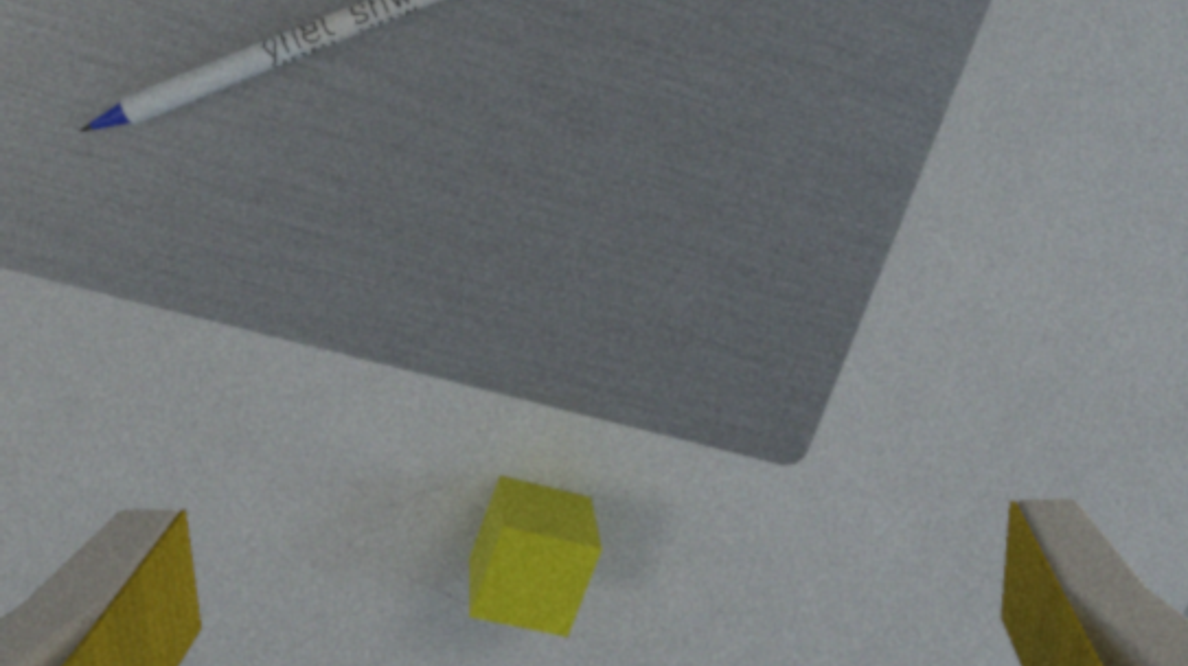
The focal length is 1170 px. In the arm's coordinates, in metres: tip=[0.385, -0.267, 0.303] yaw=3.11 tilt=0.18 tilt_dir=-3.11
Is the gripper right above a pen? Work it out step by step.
Pen: pixel (305, 40)
Spot straight below the gripper: (512, 124)
Error right in the image ≈ -0.064 m
Error up in the image ≈ 0.031 m
Image right, in the arm's axes = (cos(yaw), sin(yaw)) = (cos(3.11), sin(3.11)) = (-1.000, 0.032)
Image up, in the arm's axes = (-sin(yaw), cos(yaw)) = (-0.032, -1.000)
Move = error right × image right + error up × image up = -0.064 × (-1.000, 0.032) + 0.031 × (-0.032, -1.000) = (0.063, -0.033) m
New position = tip + move = (0.385, -0.267) + (0.063, -0.033) = (0.448, -0.300) m
Distance to move = √(0.063² + (-0.033)²) = 0.071 m
Lined up (within 0.02 m)? 0.071 ≥ 0.02, so no
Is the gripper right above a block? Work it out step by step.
Block: pixel (533, 557)
Spot straight below the gripper: (512, 124)
Error right in the image ≈ 0.001 m
Error up in the image ≈ -0.146 m
Image right, in the arm's axes = (cos(yaw), sin(yaw)) = (cos(3.11), sin(3.11)) = (-1.000, 0.032)
Image up, in the arm's axes = (-sin(yaw), cos(yaw)) = (-0.032, -1.000)
Move = error right × image right + error up × image up = 0.001 × (-1.000, 0.032) + (-0.146) × (-0.032, -1.000) = (0.004, 0.146) m
New position = tip + move = (0.385, -0.267) + (0.004, 0.146) = (0.389, -0.121) m
Distance to move = √(0.004² + 0.146²) = 0.146 m
Lined up (within 0.02 m)? 0.146 ≥ 0.02, so no
